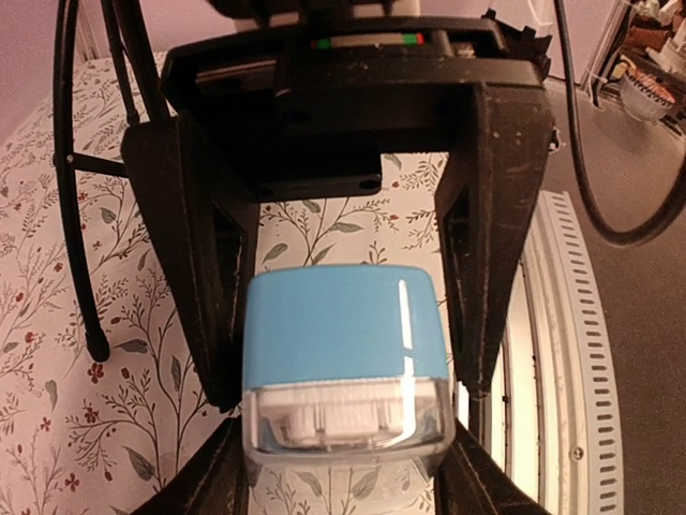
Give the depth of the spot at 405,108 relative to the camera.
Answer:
About 8.7 centimeters from the camera.
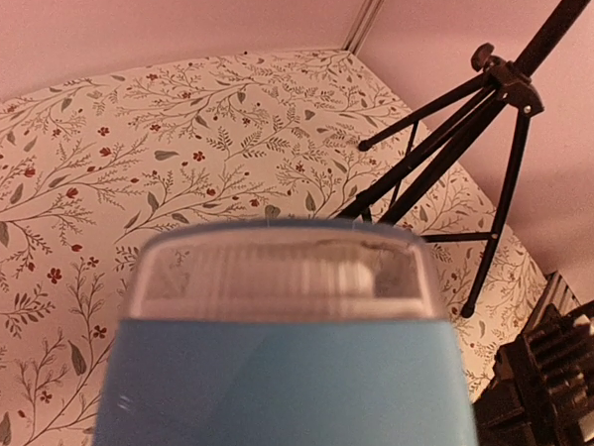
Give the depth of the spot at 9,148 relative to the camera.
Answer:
About 33.2 centimeters from the camera.
